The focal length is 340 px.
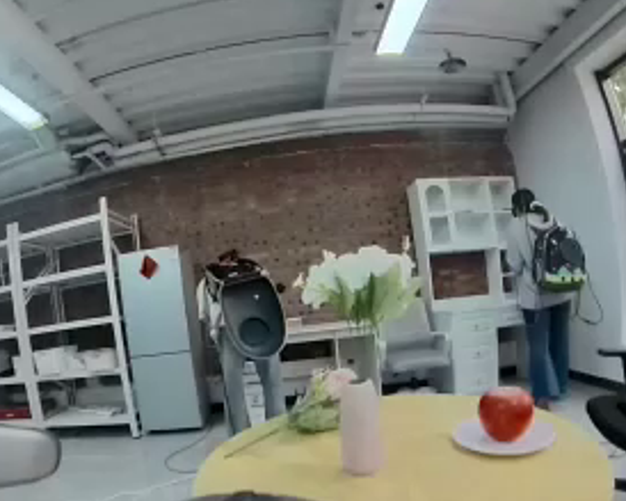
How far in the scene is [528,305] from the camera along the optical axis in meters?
2.35

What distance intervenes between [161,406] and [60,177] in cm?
254.1

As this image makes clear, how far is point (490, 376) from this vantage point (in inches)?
99.25

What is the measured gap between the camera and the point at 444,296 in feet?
10.58

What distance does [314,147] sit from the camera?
3378 millimetres

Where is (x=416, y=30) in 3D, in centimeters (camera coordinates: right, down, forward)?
(82.1, -171.7, 258.2)

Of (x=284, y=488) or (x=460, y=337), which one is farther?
(x=460, y=337)

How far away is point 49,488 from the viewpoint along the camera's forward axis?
1411 mm

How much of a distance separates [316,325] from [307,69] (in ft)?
7.13

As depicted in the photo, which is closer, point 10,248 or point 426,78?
point 10,248

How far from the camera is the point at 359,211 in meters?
3.31

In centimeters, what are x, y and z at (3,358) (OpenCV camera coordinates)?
(-309.4, 93.1, 254.0)

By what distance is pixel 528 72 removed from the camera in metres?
2.93

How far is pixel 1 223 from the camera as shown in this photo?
302.8cm

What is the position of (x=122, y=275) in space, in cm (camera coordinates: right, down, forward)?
(-151.4, 15.4, 251.6)

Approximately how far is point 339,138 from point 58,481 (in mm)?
3651

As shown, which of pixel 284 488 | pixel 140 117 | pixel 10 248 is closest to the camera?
pixel 284 488

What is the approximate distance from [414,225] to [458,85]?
4.989 feet

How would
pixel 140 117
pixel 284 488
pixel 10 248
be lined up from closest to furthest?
pixel 284 488
pixel 10 248
pixel 140 117

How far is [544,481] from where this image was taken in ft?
1.01

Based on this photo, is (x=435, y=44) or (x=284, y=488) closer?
(x=284, y=488)

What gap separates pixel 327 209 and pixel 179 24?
6.314 ft

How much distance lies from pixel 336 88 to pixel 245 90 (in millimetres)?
796
